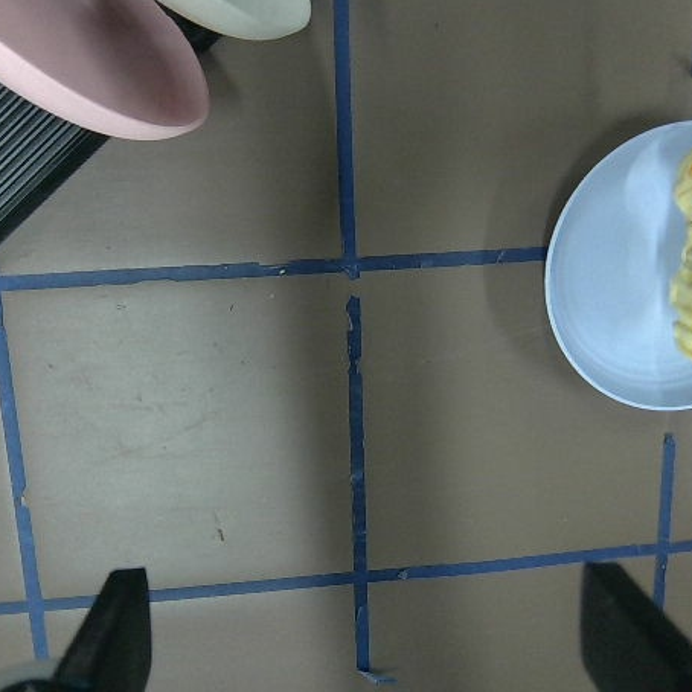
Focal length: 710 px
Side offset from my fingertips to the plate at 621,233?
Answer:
Approximately 20.8 centimetres to the right.
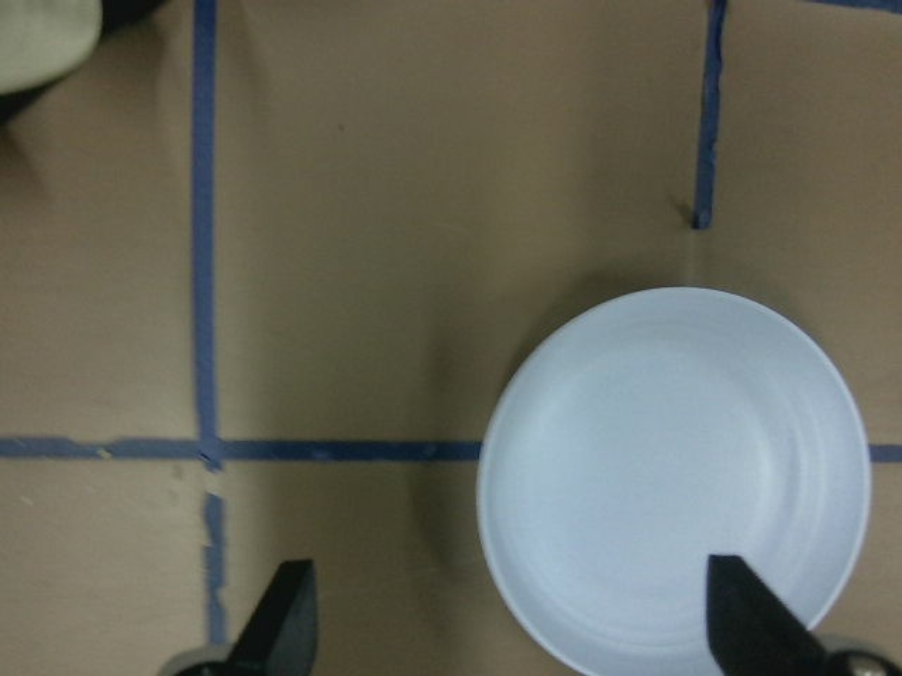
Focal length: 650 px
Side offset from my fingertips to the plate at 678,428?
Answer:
Approximately 10.3 centimetres to the right.
